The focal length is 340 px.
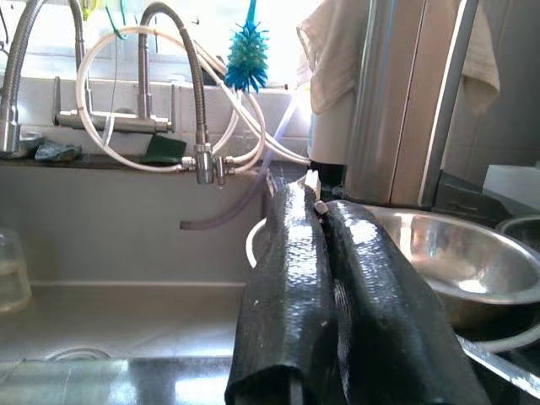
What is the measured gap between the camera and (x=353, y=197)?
40.8cm

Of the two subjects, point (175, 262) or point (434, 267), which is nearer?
point (434, 267)

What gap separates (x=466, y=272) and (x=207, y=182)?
1.014 feet

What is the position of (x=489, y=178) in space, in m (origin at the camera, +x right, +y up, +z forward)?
(0.369, 0.026, 0.576)

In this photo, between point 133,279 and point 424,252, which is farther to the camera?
point 133,279

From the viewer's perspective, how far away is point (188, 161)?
437mm

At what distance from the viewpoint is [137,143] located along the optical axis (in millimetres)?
574

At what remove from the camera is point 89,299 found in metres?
0.569

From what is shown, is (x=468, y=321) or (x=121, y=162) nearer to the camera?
(x=468, y=321)

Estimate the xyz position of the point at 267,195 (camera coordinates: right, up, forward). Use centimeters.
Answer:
(-0.6, -0.1, 49.2)

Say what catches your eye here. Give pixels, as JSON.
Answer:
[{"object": "fork", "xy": [311, 183]}]

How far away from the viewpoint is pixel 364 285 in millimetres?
61

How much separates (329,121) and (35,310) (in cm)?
54.0

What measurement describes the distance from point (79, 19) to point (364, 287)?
1.936 ft

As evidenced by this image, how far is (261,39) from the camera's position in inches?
17.02

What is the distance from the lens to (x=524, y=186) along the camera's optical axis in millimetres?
514

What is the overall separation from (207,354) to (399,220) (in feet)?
1.118

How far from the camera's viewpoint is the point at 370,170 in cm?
39.1
